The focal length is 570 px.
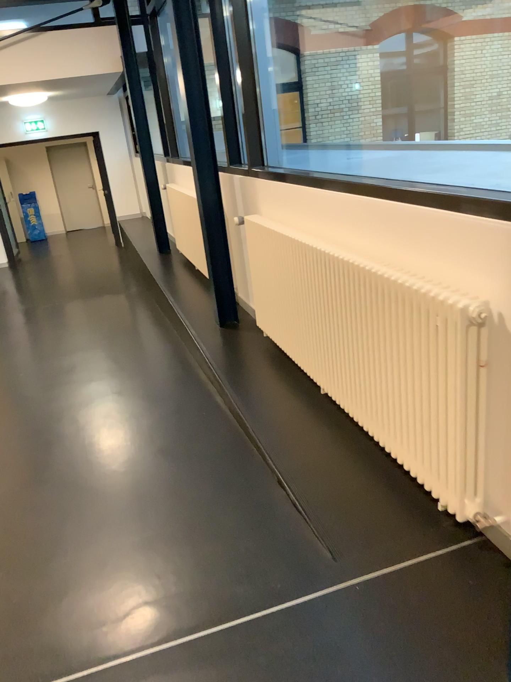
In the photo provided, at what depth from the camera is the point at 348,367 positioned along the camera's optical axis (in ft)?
8.06

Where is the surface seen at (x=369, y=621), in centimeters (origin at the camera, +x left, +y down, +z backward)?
(-34, 83, -164)

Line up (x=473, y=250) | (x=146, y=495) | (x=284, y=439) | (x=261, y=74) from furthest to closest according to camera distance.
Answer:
(x=261, y=74), (x=284, y=439), (x=146, y=495), (x=473, y=250)

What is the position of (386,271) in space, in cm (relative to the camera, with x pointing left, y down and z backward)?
(-47, -22, -202)

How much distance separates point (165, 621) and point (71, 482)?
1092 millimetres

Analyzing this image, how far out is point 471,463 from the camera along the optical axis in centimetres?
178

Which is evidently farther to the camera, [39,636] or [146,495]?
[146,495]

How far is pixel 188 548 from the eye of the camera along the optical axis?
205 cm

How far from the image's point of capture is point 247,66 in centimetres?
384

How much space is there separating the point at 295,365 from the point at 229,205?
1558mm

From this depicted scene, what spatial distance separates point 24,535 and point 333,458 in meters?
1.31

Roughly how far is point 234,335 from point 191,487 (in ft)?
5.59

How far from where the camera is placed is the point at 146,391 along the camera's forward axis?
368 centimetres

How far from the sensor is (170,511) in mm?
2295

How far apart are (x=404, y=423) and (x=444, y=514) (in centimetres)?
34

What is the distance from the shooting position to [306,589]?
1779 mm

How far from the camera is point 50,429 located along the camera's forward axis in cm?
330

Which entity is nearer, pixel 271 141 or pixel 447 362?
pixel 447 362

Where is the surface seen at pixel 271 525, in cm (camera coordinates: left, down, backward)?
(-6, 71, -211)

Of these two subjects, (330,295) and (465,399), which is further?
(330,295)

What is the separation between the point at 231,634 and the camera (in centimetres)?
166

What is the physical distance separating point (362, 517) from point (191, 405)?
5.03 ft

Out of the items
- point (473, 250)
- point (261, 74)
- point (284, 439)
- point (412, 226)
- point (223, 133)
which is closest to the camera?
point (473, 250)
